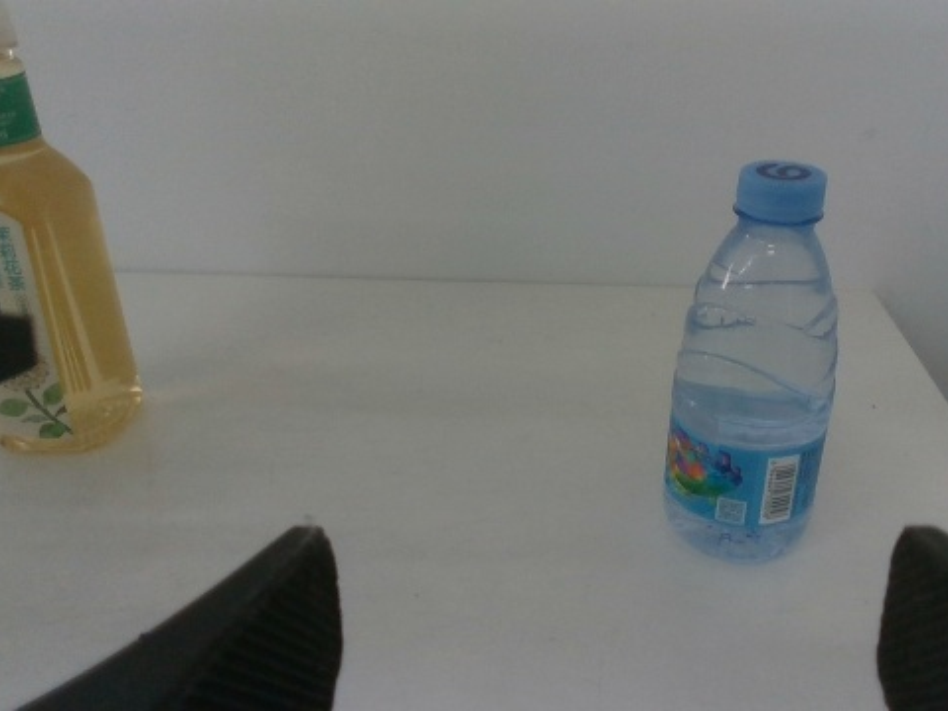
> How far ahead, along the approach direction, is the bottle located at x=755, y=368 from the gripper fingers?
approx. 21.7 centimetres
> Looking at this frame, should the TCP go left to align with the bottle located at x=755, y=368? True or false?
false
